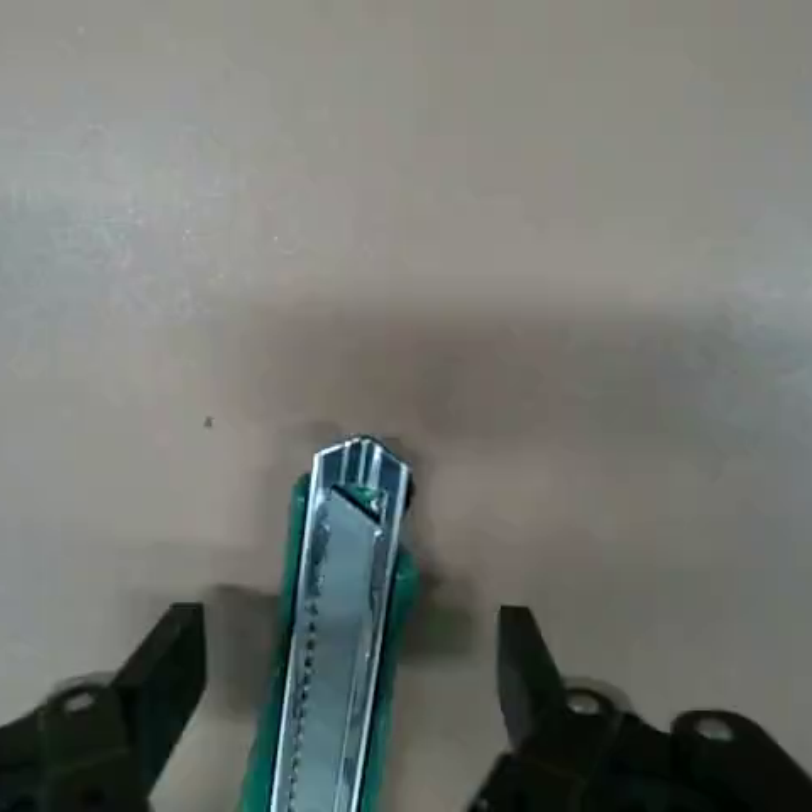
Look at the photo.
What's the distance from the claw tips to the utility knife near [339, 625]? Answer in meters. 0.011 meters
